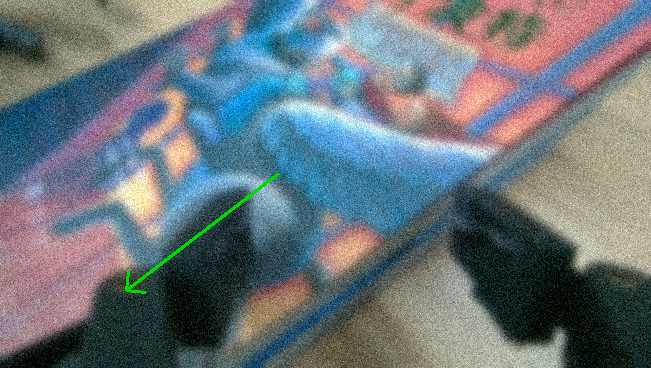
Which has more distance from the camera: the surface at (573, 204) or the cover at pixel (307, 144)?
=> The surface at (573, 204) is the more distant one.
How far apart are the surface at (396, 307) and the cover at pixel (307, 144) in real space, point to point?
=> It's about 7.7 cm.
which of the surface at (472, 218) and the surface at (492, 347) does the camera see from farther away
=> The surface at (492, 347) lies farther out.
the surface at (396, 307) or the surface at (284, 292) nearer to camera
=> The nearer one is the surface at (284, 292).
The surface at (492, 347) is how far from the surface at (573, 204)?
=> ~7.9 cm
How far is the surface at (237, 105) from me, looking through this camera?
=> Around 14.4 cm.
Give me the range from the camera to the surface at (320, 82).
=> It's roughly 14.5 cm from the lens.
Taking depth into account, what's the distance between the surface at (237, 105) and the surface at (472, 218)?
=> Somewhere around 10.5 cm.
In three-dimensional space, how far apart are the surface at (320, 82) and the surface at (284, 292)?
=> Around 9.1 cm, point to point.
